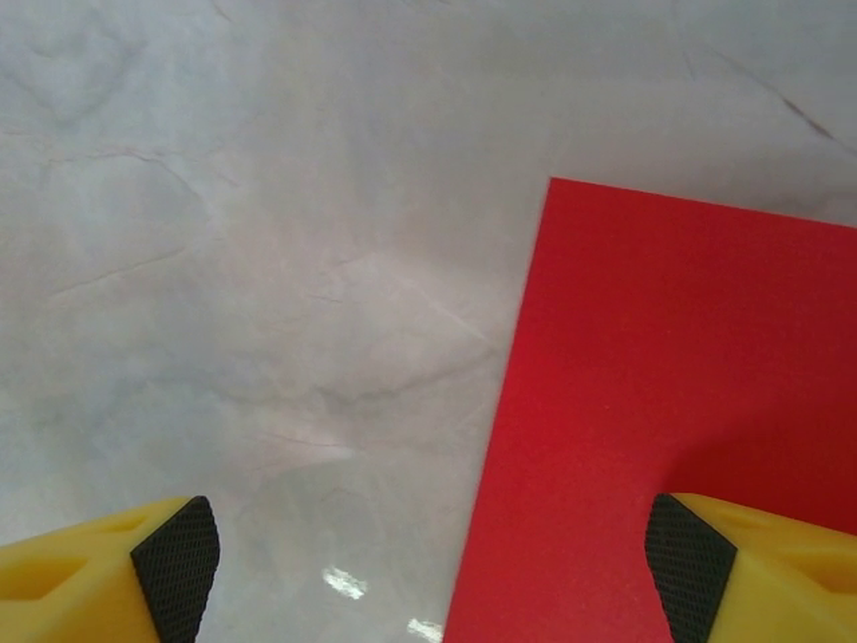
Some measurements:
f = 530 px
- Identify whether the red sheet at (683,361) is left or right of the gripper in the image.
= right
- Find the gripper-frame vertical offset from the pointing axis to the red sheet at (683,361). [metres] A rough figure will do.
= up: 0.02
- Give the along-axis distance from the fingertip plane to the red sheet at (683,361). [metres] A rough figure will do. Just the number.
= 0.02
